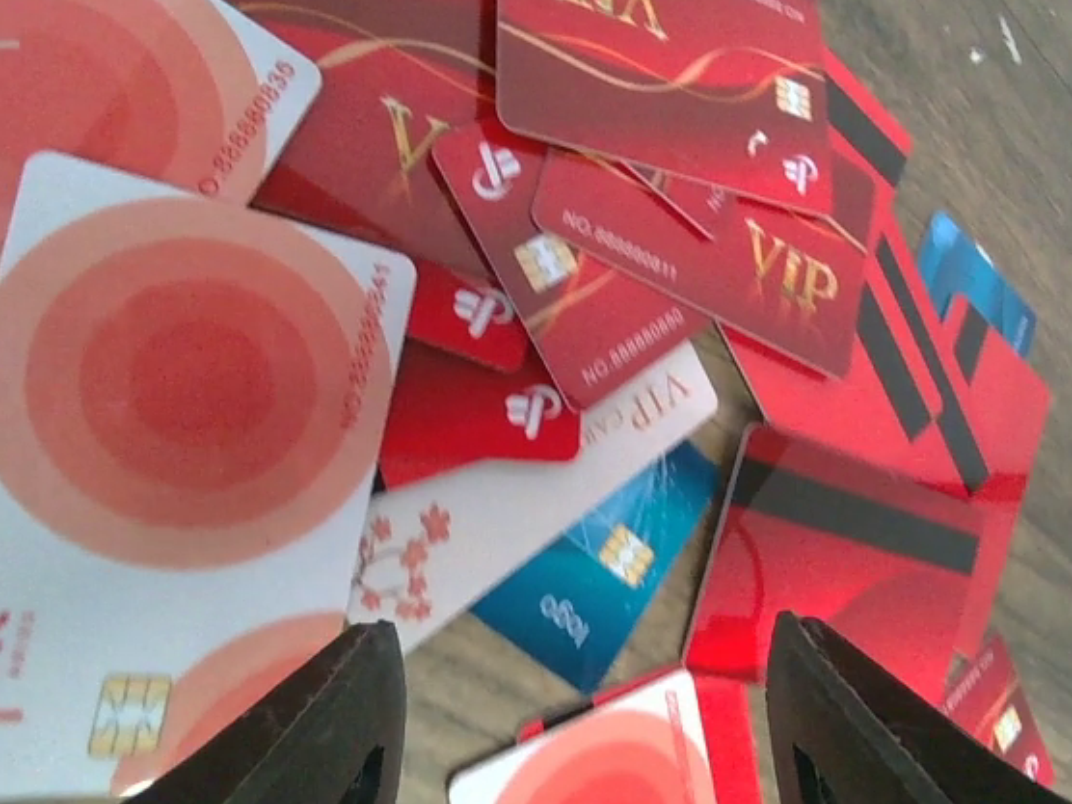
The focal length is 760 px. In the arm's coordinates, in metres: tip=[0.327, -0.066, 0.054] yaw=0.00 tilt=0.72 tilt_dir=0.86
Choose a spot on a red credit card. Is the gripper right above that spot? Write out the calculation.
Red credit card: pixel (644, 51)
Spot straight below the gripper: (464, 607)
Offset right in the picture ~ 0.035 m
Offset up in the picture ~ 0.109 m
Picture right, in the arm's axes = (cos(yaw), sin(yaw)) = (cos(0.00), sin(0.00)) = (1.000, 0.000)
Picture up, in the arm's axes = (-sin(yaw), cos(yaw)) = (0.000, 1.000)
Move = offset right * picture right + offset up * picture up = 0.035 * (1.000, 0.000) + 0.109 * (0.000, 1.000) = (0.035, 0.109) m
Target = tip + move = (0.327, -0.066) + (0.035, 0.109) = (0.362, 0.043) m
Distance to move = sqrt(0.035**2 + 0.109**2) = 0.114 m
Lined up (within 0.02 m)? 0.114 >= 0.02, so no
